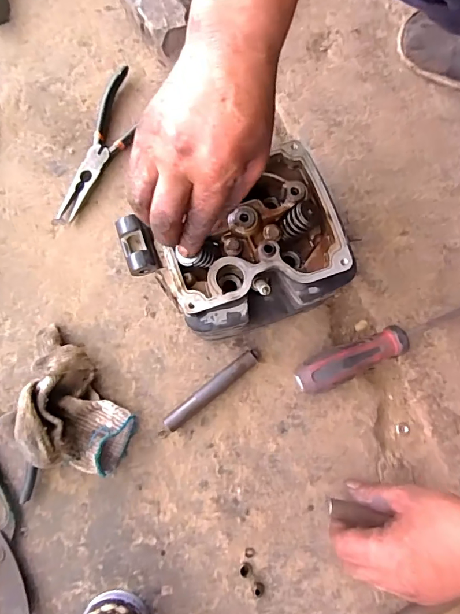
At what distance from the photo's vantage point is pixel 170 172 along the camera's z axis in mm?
287

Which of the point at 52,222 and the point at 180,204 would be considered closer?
the point at 180,204

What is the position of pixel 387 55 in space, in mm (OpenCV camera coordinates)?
(188, -300, 511)

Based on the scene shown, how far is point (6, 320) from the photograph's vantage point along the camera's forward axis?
17.68 inches

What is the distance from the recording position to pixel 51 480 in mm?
418

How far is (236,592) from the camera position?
403mm

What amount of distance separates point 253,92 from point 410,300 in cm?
28.4

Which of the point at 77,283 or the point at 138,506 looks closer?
the point at 138,506

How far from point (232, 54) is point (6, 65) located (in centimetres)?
36.8

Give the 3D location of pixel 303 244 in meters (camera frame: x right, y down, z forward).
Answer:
(0.070, -0.059, 0.408)

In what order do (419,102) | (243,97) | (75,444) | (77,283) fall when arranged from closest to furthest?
(243,97), (75,444), (77,283), (419,102)

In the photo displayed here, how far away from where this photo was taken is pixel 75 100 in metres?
0.494

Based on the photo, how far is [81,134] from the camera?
19.15 inches

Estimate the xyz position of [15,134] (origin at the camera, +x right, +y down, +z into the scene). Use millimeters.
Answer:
(-242, -194, 484)

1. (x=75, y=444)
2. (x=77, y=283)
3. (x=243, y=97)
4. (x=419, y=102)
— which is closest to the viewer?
(x=243, y=97)

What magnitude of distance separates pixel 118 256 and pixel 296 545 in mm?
340

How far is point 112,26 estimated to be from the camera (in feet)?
1.687

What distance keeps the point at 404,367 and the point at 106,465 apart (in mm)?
316

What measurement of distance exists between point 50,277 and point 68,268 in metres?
0.021

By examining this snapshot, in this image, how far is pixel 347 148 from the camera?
0.488 metres

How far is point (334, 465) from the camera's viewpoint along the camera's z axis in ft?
1.391

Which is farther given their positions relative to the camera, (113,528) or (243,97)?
(113,528)

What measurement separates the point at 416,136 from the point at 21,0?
50.2 cm
